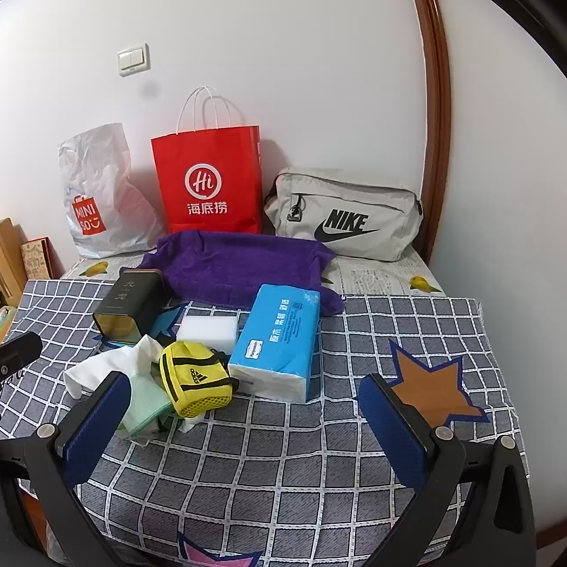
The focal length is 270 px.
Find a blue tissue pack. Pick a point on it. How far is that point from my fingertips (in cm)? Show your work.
Where the fingertips would meet: at (247, 371), depth ≈ 12.9 cm
Blue tissue pack: at (272, 355), depth ≈ 28.7 cm
Ahead = object depth - fingertip depth = 28.7 - 12.9 = 15.8 cm
Right of the fingertips ≈ 2.8 cm
Down from the fingertips ≈ 2.7 cm
Distance = sqrt(ahead^2 + right^2 + down^2) = sqrt(15.8^2 + 2.8^2 + 2.7^2) = 16.3 cm
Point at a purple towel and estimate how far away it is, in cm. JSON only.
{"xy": [216, 268], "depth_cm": 53.8}
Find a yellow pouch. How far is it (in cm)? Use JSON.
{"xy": [196, 382], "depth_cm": 28.4}
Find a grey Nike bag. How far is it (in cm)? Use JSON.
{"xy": [361, 219], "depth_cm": 51.8}
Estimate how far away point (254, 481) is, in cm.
21.3
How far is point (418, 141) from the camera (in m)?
0.54
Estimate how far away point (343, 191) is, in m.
0.52
